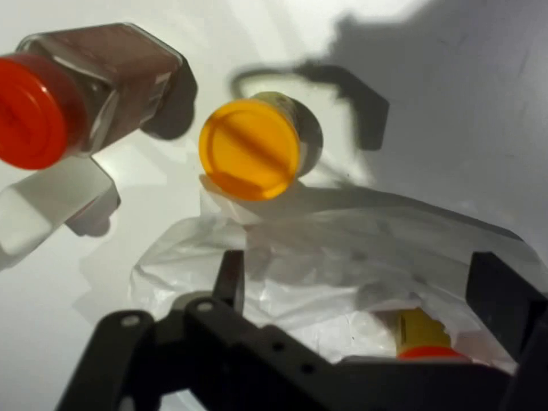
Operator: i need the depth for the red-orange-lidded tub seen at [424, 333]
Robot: ~255 millimeters
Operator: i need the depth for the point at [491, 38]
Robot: ~205 millimeters
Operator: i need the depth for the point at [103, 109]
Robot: ~175 millimeters
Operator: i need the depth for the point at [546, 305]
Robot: ~117 millimeters
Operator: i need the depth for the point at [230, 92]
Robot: ~246 millimeters
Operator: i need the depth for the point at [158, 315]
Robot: ~223 millimeters
